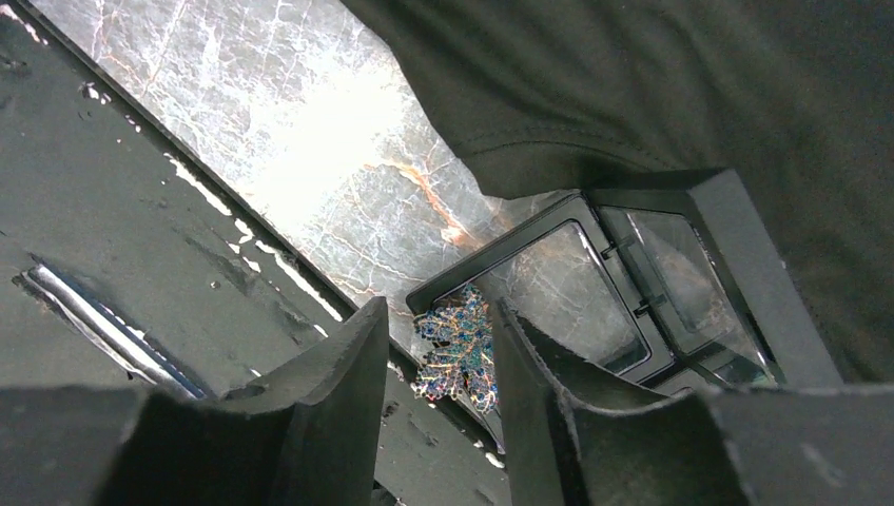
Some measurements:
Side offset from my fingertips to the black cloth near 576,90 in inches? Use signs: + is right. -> +1.6
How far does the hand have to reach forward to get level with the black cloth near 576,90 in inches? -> 1.7
